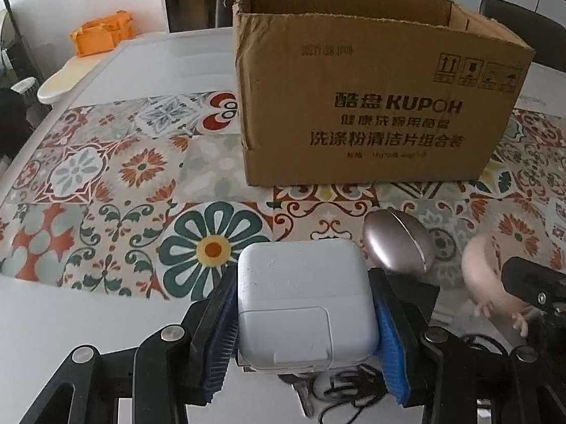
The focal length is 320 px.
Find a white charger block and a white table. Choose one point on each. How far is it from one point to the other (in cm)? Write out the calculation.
White charger block: pixel (306, 304), depth ≈ 9.0 cm
White table: pixel (66, 334), depth ≈ 17.2 cm
Difference across the image ≈ 19.5 cm
Depth difference = 17.2 − 9.0 = 8.2 cm
Distance = √(difference across the image² + depth difference²) = √(19.5² + 8.2²) = 21.2 cm
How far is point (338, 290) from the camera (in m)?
0.093
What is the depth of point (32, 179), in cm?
27.9
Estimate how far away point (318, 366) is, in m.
0.084
